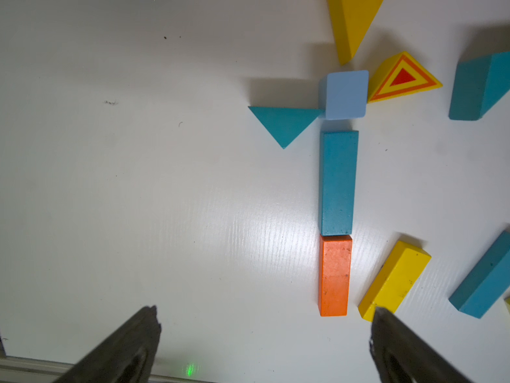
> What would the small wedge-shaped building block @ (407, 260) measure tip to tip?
9.3 cm
